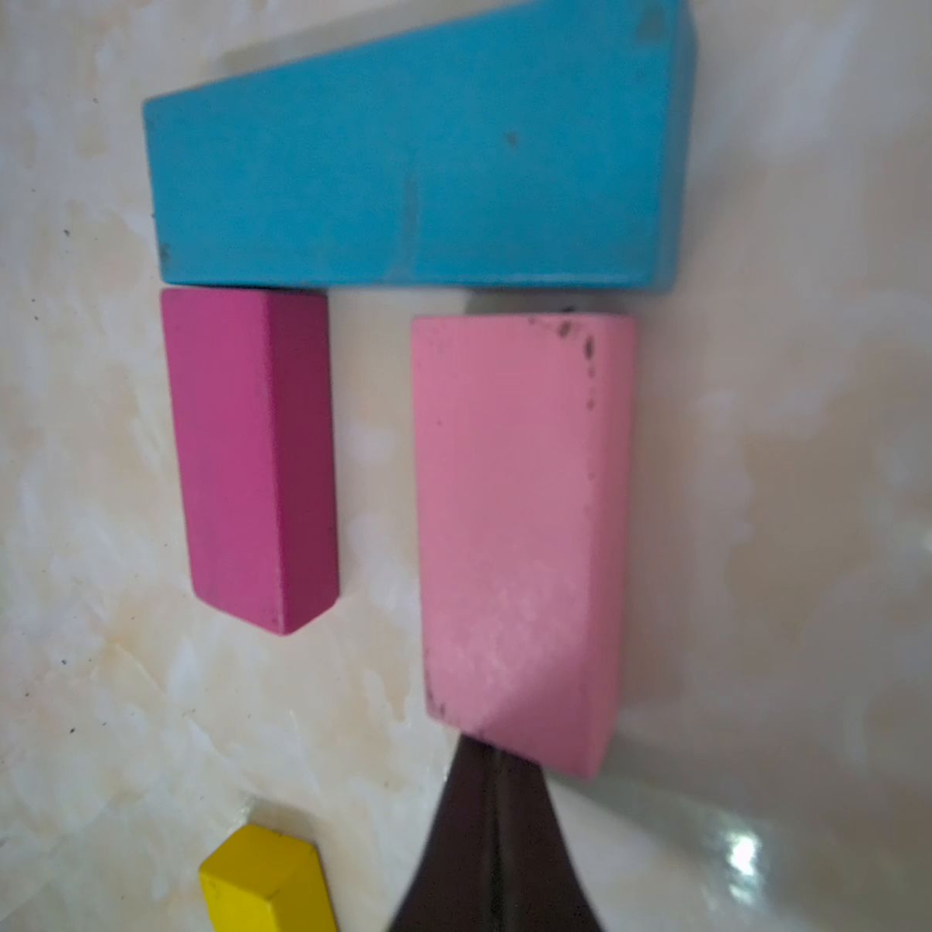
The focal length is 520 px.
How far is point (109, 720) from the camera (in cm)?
17.4
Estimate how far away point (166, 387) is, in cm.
12.6
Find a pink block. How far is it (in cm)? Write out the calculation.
Position in the image: (248, 341)
Edges: (244, 290), (258, 625)
Apparent size = √((258 − 244)² + (625 − 290)²) = 335 px
Real size ≈ 5.9 cm
Distance from the camera = focal length × real size ÷ apparent size = 520 × 5.9 ÷ 335 = 9.2 cm
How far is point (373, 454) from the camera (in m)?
0.100
